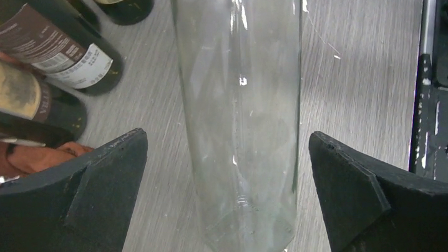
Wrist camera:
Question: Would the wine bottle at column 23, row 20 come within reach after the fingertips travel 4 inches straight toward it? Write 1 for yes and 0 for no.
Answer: 0

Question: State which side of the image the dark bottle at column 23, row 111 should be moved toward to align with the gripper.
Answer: right

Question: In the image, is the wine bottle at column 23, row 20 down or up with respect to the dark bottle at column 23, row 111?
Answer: up

